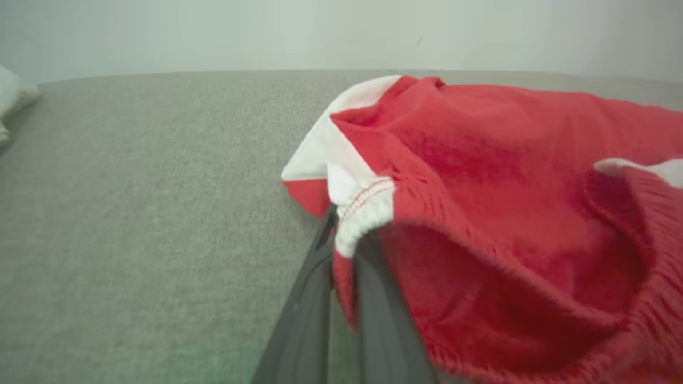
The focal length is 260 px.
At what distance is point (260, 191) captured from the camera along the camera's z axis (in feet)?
0.467

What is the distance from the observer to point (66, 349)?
0.296ft

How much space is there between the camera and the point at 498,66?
1.566 ft

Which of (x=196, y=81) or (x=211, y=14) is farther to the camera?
(x=211, y=14)

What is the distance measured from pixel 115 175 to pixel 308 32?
36.7 centimetres

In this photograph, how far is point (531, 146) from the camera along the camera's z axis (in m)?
0.135

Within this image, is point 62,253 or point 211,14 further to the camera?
point 211,14

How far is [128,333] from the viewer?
0.095m

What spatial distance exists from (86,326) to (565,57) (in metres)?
0.733

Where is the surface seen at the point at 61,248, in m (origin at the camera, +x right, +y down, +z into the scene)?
(-0.134, 0.020, 0.116)

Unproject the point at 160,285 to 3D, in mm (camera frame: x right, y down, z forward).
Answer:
(-77, 33, 107)

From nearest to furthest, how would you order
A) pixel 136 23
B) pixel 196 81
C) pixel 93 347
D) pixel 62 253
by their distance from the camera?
pixel 93 347, pixel 62 253, pixel 196 81, pixel 136 23

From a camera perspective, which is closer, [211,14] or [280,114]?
[280,114]

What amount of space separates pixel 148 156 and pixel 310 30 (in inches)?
13.74

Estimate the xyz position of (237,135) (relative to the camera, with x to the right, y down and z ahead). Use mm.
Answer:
(-73, -48, 178)

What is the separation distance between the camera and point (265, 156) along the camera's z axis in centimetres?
16.3

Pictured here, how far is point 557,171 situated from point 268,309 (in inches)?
6.33

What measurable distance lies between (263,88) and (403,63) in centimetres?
31.4

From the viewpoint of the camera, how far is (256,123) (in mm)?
190

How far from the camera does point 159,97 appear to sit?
223mm

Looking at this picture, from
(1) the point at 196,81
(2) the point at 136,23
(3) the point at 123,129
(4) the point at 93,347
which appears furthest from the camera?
(2) the point at 136,23

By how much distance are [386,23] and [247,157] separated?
1.250 feet

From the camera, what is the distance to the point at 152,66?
15.73 inches
